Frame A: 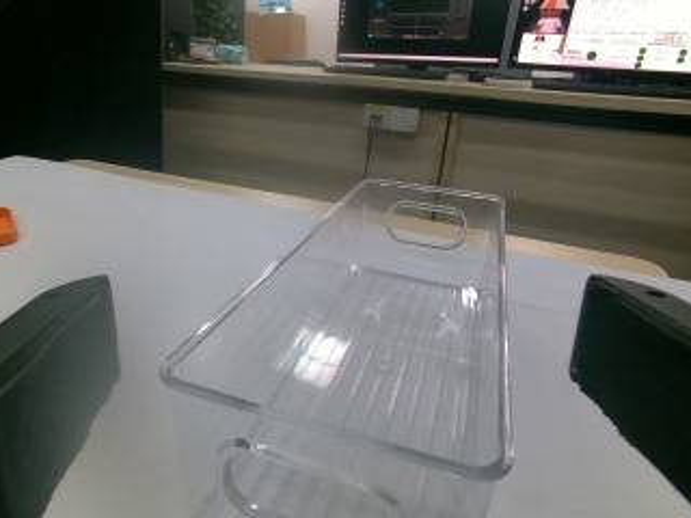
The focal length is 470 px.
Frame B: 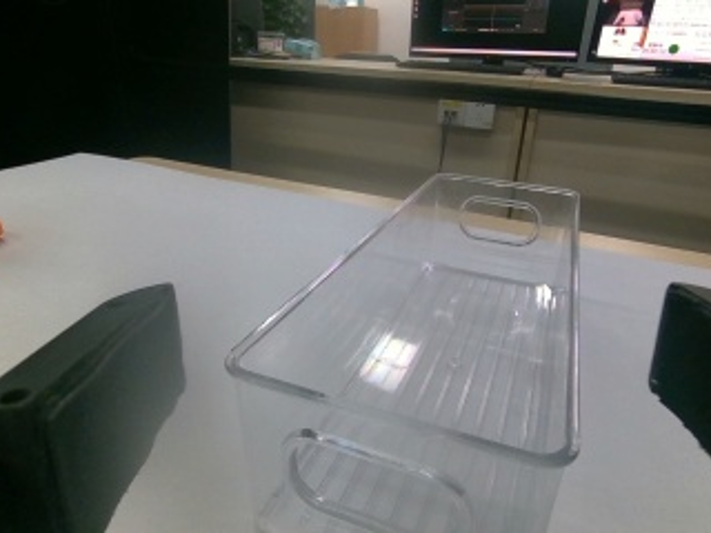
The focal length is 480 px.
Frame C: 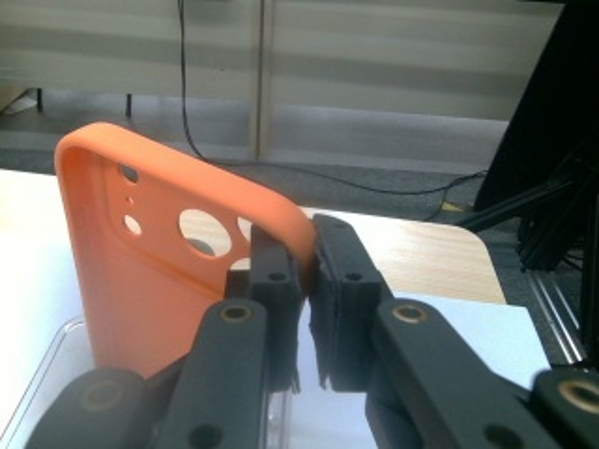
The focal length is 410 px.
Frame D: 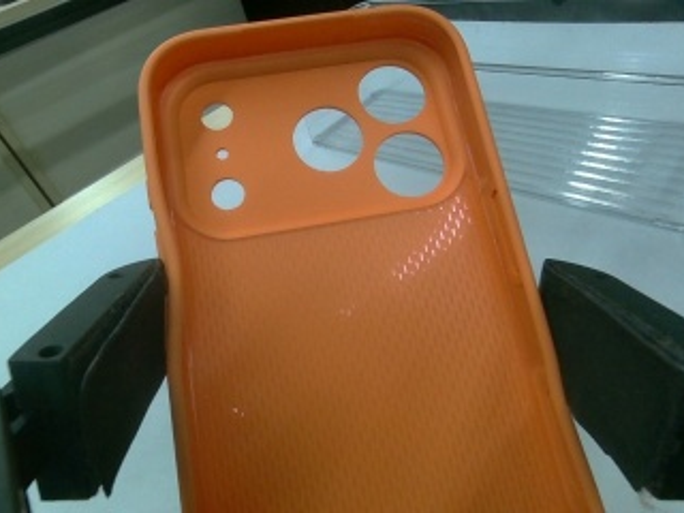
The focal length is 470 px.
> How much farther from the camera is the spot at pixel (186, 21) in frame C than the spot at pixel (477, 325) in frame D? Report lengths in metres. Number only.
1.11
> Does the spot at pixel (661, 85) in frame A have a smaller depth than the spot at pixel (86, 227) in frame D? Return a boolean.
false
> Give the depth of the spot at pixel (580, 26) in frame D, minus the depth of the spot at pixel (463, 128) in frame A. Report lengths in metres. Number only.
-1.06
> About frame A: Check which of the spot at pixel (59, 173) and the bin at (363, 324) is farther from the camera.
spot at pixel (59, 173)
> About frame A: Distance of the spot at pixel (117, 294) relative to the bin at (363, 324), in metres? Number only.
0.17
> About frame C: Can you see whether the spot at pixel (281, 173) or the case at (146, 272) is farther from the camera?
spot at pixel (281, 173)
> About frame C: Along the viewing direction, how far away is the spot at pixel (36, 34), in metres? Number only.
1.22
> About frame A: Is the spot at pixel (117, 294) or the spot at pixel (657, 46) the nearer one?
spot at pixel (117, 294)
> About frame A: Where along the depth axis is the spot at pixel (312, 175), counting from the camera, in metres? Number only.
1.65
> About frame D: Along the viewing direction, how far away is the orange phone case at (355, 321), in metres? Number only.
0.09
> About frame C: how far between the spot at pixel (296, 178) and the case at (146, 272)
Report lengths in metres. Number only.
1.42
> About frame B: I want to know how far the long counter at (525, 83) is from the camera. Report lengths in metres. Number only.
1.35
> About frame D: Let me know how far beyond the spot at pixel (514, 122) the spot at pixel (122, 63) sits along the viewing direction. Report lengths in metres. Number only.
1.03
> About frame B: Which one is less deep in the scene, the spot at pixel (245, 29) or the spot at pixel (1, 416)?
spot at pixel (1, 416)
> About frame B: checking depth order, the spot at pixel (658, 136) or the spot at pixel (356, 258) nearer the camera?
spot at pixel (356, 258)
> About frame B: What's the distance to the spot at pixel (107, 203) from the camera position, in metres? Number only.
0.50
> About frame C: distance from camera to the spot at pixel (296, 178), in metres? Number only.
1.54
